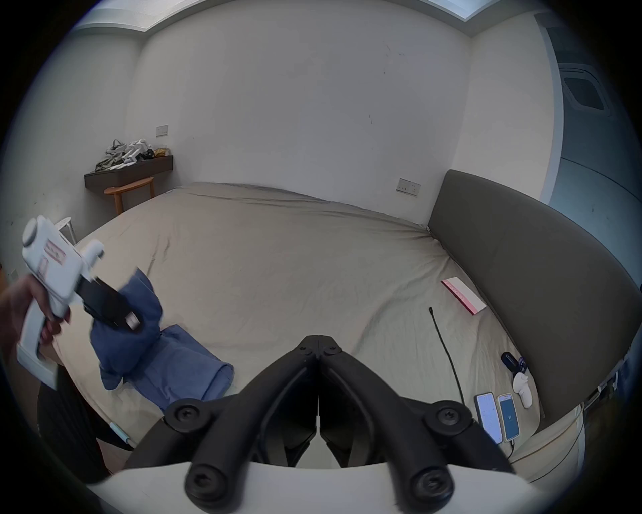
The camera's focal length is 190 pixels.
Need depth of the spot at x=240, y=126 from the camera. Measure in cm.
Somewhere near 109.3 cm.
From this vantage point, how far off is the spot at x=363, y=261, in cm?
Somewhere near 72.8 cm.
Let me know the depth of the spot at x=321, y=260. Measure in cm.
I'd estimate 68.2 cm.
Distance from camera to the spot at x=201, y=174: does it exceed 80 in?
no
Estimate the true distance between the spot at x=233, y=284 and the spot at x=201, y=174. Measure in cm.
About 135.3 cm.
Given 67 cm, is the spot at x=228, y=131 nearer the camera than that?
no
